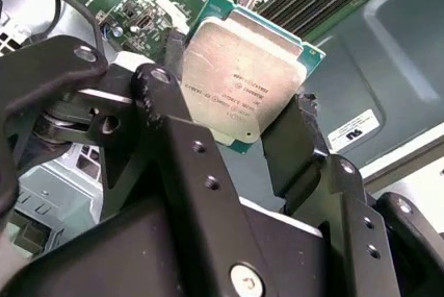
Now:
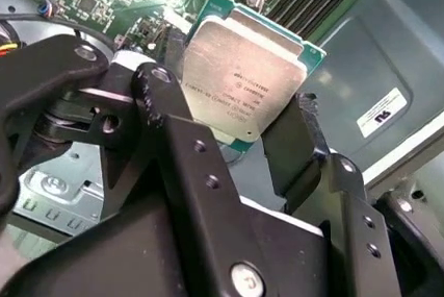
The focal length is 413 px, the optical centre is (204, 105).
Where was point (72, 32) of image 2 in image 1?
[52, 0]
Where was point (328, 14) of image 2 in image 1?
[312, 28]
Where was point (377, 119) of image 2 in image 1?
[349, 136]
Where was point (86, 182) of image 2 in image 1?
hidden
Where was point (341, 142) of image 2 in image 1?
hidden
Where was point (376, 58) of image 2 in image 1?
[354, 79]
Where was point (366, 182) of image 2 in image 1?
hidden
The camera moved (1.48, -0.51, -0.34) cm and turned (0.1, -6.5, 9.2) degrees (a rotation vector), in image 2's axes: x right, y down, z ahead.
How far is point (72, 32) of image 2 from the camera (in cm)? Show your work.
Same point in image 1: (52, 0)
Lens distortion: small
With the camera's turn undone = (52, 0) rotated by (-0.1, 6.5, -9.2) degrees = (89, 26)
Shift in x = 89 − 72 = 17 px
Pixels from centre = 89 − 204 = -115 px
Depth = (focal length × move right − pixels from centre × move ahead) / shift = (413 × 1.48 − (-115) × (-0.34)) / 17 = (611.24 − 39.1) / 17 = 572.14 / 17 = 33.7 cm
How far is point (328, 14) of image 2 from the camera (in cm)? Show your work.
Same point in image 1: (312, 28)
Lens distortion: small
With the camera's turn undone = (312, 28) rotated by (-0.1, 6.5, -9.2) degrees = (349, 5)
Shift in x = 349 − 328 = 21 px
Pixels from centre = 349 − 204 = 145 px
Depth = (focal length × move right − pixels from centre × move ahead) / shift = (413 × 1.48 − 145 × (-0.34)) / 21 = (611.24 − (-49.3)) / 21 = 660.54 / 21 = 31.5 cm
